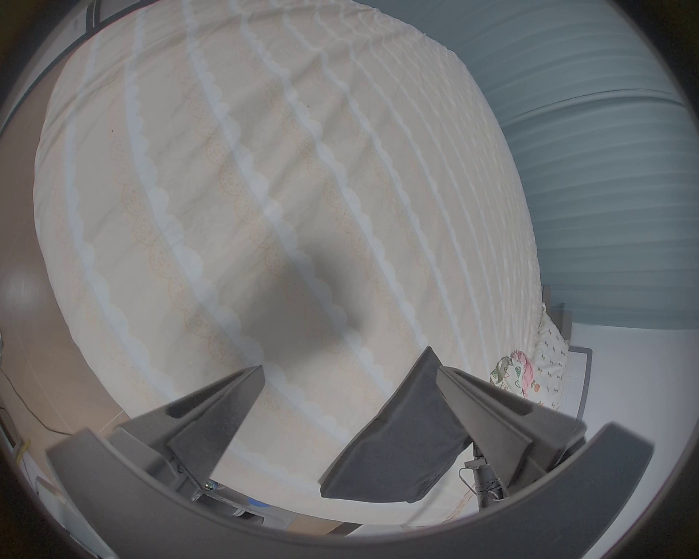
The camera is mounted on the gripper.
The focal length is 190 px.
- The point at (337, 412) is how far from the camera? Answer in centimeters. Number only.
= 17.4
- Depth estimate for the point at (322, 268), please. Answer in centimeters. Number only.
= 16.7
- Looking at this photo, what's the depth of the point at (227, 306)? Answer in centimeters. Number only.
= 12.7
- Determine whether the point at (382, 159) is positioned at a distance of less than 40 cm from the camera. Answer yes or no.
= yes
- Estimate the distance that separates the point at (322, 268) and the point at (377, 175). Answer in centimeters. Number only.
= 12.7
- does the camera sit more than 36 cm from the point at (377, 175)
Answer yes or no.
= no
